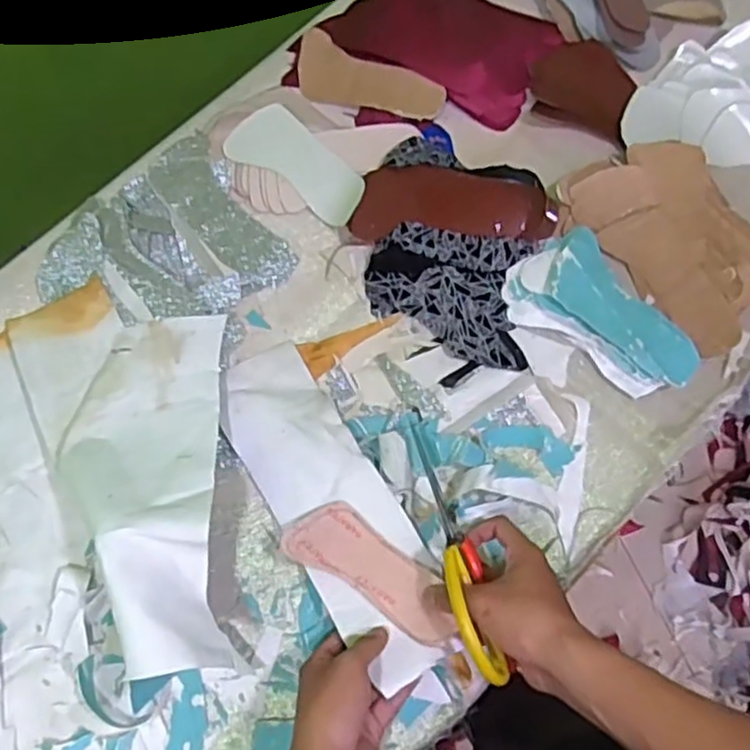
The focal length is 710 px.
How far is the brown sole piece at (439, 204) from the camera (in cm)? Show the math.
Edge pixels: (347, 225), (554, 221)
Real span across the line of sight ~ 20.6 cm
Span in the image = sqrt((554 - 347)**2 + (225 - 221)**2) = 207 px
Depth = focal length * real span / span in the image = 710 * 20.6 / 207 = 70.7 cm
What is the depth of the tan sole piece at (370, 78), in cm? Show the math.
Edge pixels: (298, 53), (436, 116)
Real span across the line of sight ~ 16.4 cm
Span in the image = sqrt((436 - 298)**2 + (116 - 53)**2) = 152 px
Depth = focal length * real span / span in the image = 710 * 16.4 / 152 = 76.6 cm
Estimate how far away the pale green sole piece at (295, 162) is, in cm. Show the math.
Edge pixels: (239, 123), (359, 204)
Real span across the line of sight ~ 14.8 cm
Span in the image = sqrt((359 - 239)**2 + (204 - 123)**2) = 145 px
Depth = focal length * real span / span in the image = 710 * 14.8 / 145 = 72.5 cm
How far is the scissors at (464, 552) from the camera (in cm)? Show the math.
Edge pixels: (415, 410), (497, 687)
Real span across the line of sight ~ 23.7 cm
Span in the image = sqrt((497 - 415)**2 + (687 - 410)**2) = 289 px
Depth = focal length * real span / span in the image = 710 * 23.7 / 289 = 58.2 cm
